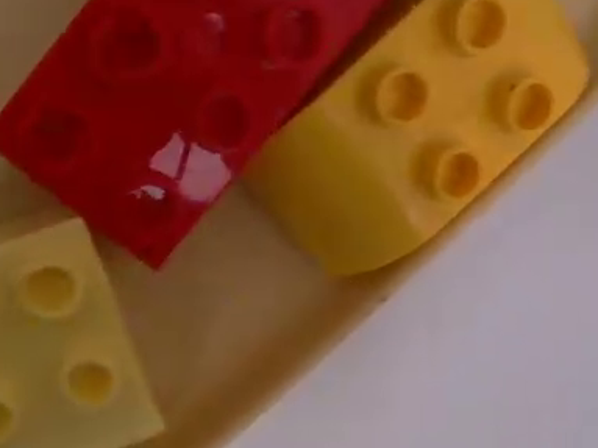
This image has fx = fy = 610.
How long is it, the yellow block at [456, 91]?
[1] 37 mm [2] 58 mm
[2] 58 mm
